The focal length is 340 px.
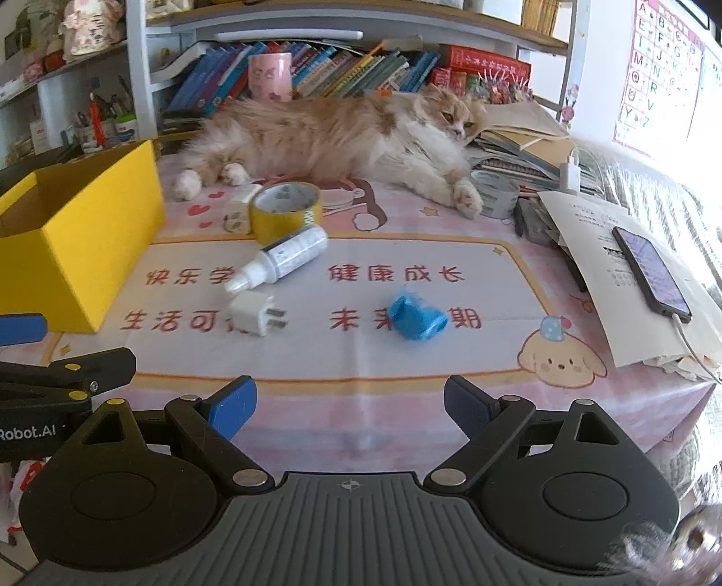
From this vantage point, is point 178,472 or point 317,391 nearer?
point 178,472

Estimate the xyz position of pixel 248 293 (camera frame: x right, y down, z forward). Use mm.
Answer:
(-79, -5, 258)

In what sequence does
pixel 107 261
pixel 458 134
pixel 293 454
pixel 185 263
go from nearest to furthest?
1. pixel 293 454
2. pixel 107 261
3. pixel 185 263
4. pixel 458 134

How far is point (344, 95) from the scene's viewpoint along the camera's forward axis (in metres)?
0.625

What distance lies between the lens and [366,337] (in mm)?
265

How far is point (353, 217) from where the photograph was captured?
1.331 ft

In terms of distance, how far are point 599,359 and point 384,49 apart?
2.301ft

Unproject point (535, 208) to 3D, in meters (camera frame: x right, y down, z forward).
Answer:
(0.273, -0.134, 0.427)

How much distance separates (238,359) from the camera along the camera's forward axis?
0.795 feet

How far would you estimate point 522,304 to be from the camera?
303mm

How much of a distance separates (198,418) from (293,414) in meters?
0.143

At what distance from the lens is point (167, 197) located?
448mm

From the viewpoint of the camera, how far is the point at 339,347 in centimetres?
25.7

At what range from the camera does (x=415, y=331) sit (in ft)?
0.838

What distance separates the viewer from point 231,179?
1.517 feet

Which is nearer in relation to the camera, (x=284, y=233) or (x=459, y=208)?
(x=284, y=233)

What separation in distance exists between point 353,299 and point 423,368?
0.090 m

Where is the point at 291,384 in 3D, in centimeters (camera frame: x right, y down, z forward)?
(-4.0, 5.9, 23.0)

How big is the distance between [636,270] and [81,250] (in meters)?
0.558

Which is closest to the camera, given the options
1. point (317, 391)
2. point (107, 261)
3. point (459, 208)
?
point (317, 391)

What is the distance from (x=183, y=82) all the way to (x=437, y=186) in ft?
2.105

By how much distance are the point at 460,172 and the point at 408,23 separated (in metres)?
0.465

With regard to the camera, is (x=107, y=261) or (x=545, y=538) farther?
(x=107, y=261)
